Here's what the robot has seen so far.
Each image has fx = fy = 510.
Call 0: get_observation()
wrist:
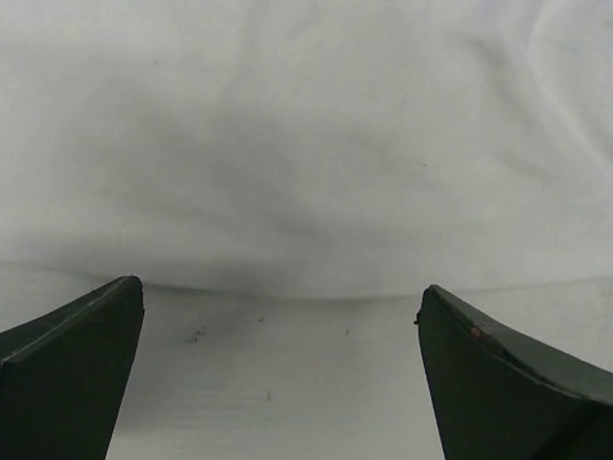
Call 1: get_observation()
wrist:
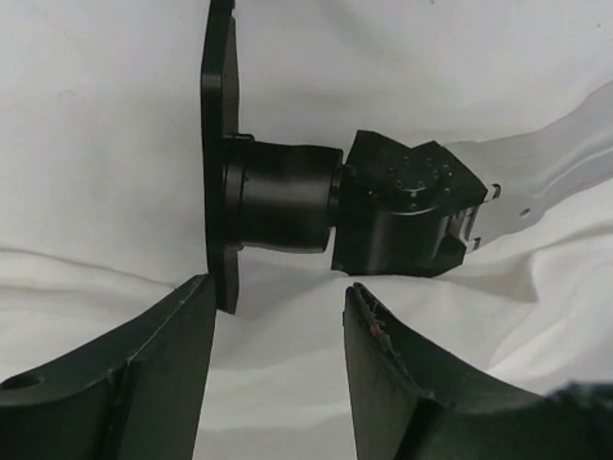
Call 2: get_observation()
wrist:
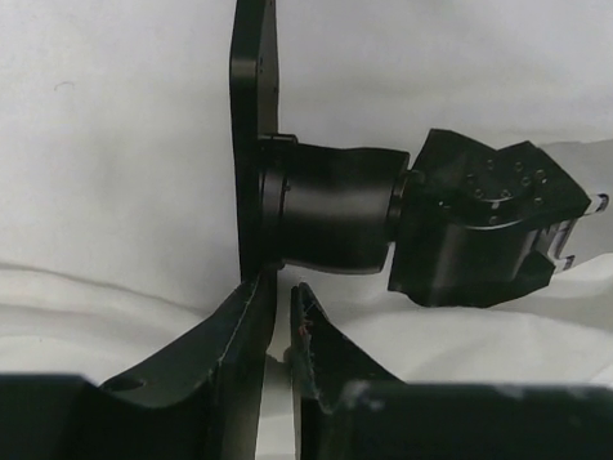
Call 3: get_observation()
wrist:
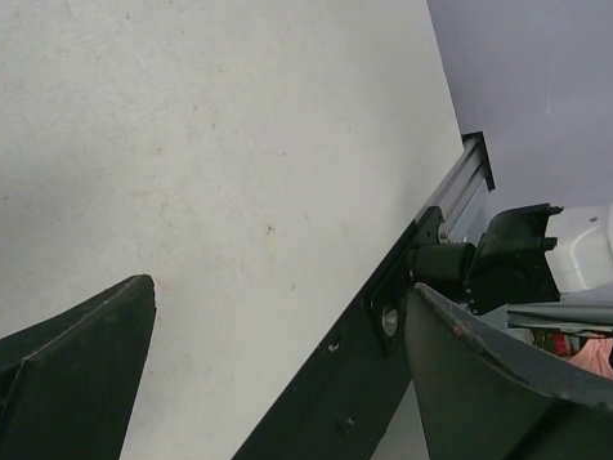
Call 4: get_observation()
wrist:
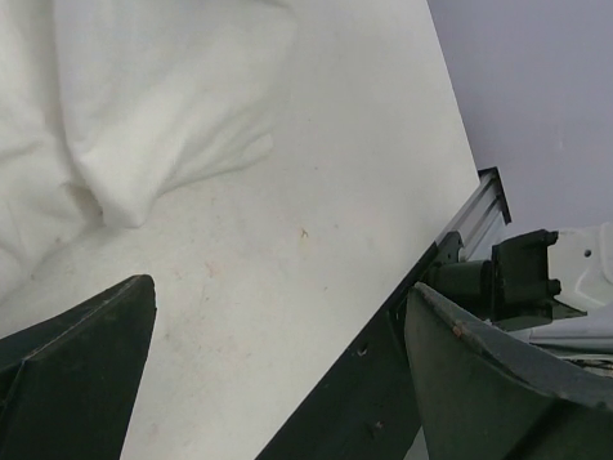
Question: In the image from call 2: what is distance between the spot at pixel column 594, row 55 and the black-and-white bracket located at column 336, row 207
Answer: approximately 72 mm

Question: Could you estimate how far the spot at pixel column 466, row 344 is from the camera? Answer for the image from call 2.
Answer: approximately 169 mm

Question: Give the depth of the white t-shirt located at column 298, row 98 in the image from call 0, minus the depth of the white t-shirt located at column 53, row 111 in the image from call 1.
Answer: 25 mm

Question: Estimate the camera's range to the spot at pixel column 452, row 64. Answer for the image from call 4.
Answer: approximately 754 mm

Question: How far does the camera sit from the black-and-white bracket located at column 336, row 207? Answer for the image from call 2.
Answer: approximately 138 mm

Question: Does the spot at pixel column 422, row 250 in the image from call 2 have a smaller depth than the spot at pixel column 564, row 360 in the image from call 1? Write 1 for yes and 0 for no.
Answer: 1

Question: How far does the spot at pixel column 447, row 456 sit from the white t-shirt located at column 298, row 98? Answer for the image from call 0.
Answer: approximately 114 mm

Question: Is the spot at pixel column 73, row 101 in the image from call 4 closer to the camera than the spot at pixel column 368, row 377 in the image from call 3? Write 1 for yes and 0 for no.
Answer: 1

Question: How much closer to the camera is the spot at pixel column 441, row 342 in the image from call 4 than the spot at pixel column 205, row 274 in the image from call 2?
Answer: 36 mm

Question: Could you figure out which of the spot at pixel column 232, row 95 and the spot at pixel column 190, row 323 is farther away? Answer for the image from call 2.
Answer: the spot at pixel column 190, row 323

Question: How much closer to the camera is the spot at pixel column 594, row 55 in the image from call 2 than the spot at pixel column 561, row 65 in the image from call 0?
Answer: 66 mm

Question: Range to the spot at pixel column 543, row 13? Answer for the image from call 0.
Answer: approximately 179 mm

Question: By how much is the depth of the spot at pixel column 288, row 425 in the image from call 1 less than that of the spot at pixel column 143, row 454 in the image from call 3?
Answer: 55 mm

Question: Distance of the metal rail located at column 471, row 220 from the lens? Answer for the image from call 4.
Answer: approximately 691 mm

